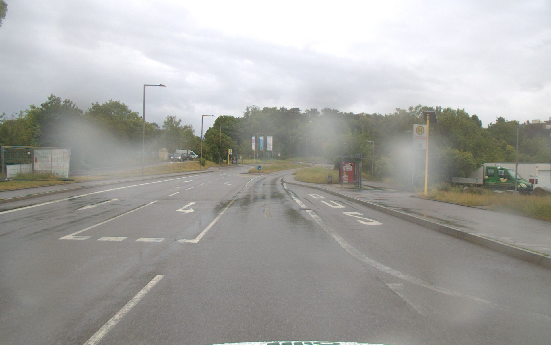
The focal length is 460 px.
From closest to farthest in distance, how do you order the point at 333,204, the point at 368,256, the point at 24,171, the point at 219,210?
the point at 368,256 → the point at 219,210 → the point at 333,204 → the point at 24,171

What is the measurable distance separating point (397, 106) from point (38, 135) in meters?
42.3

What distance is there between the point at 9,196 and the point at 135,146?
5364 cm

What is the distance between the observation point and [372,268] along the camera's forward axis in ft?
22.8

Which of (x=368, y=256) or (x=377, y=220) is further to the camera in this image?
(x=377, y=220)

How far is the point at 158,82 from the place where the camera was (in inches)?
1711

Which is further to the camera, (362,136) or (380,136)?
(362,136)

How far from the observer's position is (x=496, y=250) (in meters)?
8.17

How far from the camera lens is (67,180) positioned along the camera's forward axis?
83.4 ft

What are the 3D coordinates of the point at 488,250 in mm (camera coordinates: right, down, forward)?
(3684, 1356, 8186)

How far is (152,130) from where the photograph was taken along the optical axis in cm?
7703

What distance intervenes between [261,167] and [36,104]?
39.3 m

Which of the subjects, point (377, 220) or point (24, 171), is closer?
point (377, 220)

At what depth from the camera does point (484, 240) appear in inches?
351

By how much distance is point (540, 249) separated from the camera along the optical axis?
797 centimetres

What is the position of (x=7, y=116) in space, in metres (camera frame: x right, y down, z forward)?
(-22.57, -4.24, 38.39)

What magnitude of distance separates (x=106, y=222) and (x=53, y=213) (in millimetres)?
2447

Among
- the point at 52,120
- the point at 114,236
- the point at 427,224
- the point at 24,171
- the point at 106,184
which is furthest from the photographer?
the point at 52,120

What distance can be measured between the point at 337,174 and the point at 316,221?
99.2 ft

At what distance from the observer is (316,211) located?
49.3ft

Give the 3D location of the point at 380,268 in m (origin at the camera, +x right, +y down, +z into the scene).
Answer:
(1.48, 1.39, 6.87)

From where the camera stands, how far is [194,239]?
9282 millimetres

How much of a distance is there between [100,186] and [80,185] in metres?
1.53
